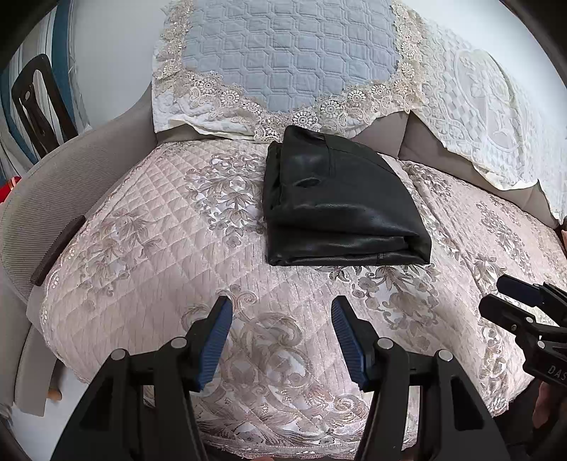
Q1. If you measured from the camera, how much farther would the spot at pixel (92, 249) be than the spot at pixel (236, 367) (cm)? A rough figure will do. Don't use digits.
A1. seven centimetres

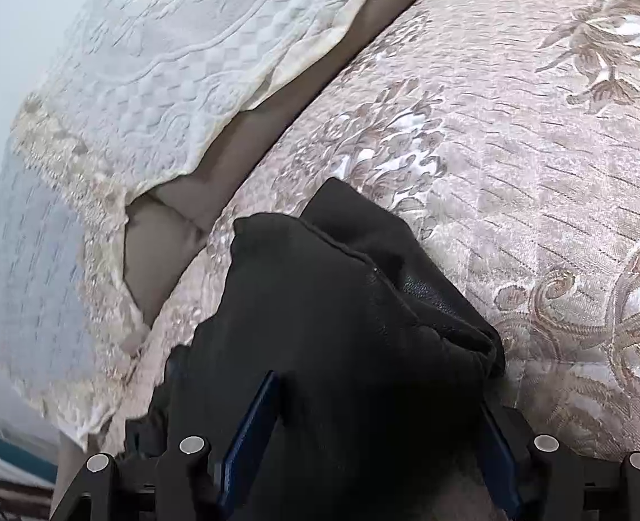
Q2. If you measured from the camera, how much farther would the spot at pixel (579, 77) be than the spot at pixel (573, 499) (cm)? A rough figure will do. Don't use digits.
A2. seven centimetres

